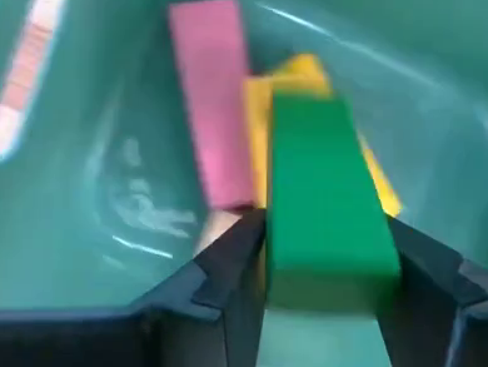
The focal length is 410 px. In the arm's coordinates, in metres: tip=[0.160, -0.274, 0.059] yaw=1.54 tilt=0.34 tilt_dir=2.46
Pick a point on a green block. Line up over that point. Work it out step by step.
Green block: at (332, 253)
Going straight down, the gripper lands at: (320, 224)
Offset right in the picture ~ -0.007 m, ignoring height (the point only appears right of the landing spot because of the viewpoint)
Offset up in the picture ~ 0.003 m
Picture right, in the arm's axes = (cos(yaw), sin(yaw)) = (cos(1.54), sin(1.54)) = (0.031, 1.000)
Picture up, in the arm's axes = (-sin(yaw), cos(yaw)) = (-1.000, 0.031)
Move = offset right * picture right + offset up * picture up = -0.007 * (0.031, 1.000) + 0.003 * (-1.000, 0.031) = (-0.003, -0.007) m
Target = tip + move = (0.160, -0.274) + (-0.003, -0.007) = (0.157, -0.281) m
Distance to move = sqrt((-0.003)**2 + (-0.007)**2) = 0.008 m
Lined up before moving (within 0.02 m)? 0.008 < 0.02, so yes
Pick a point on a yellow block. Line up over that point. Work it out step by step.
Yellow block: at (299, 77)
Going straight down, the gripper lands at: (320, 224)
Offset right in the picture ~ 0.006 m, ignoring height (the point only appears left of the landing spot because of the viewpoint)
Offset up in the picture ~ 0.043 m
Picture right, in the arm's axes = (cos(yaw), sin(yaw)) = (cos(1.54), sin(1.54)) = (0.031, 1.000)
Picture up, in the arm's axes = (-sin(yaw), cos(yaw)) = (-1.000, 0.031)
Move = offset right * picture right + offset up * picture up = 0.006 * (0.031, 1.000) + 0.043 * (-1.000, 0.031) = (-0.043, 0.007) m
Target = tip + move = (0.160, -0.274) + (-0.043, 0.007) = (0.117, -0.267) m
Distance to move = sqrt((-0.043)**2 + 0.007**2) = 0.044 m
Lined up before moving (within 0.02 m)? 0.044 >= 0.02, so no
